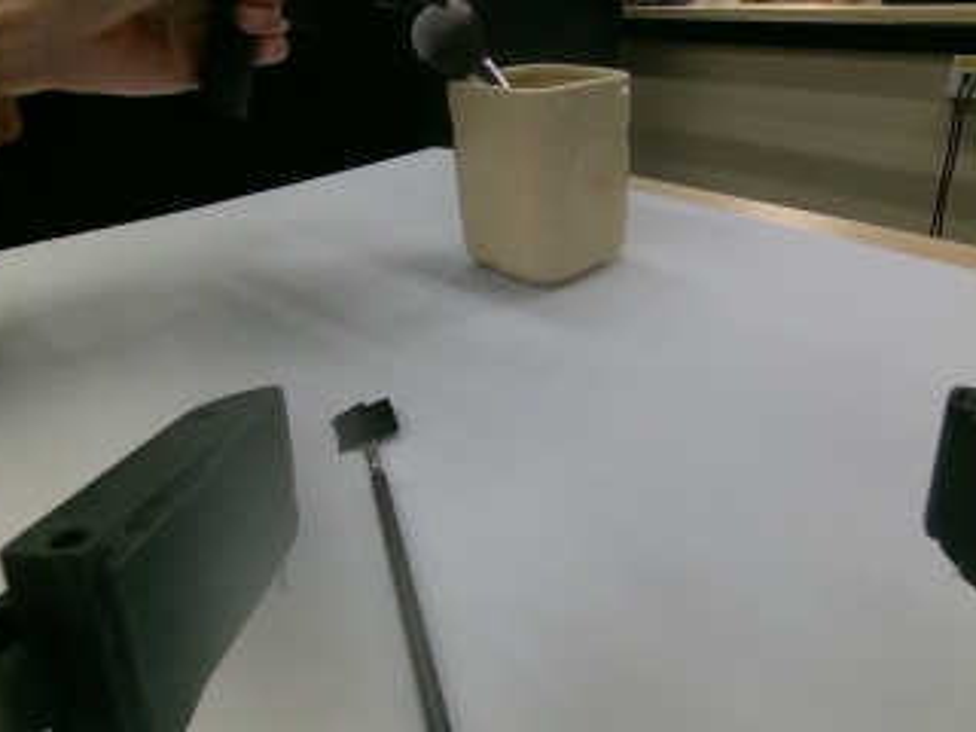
depth of the cup
(Unit: inches)
13.0 inches.
How wide is the cup where the fingers would close on it? (Unit: inches)
3.8 inches.
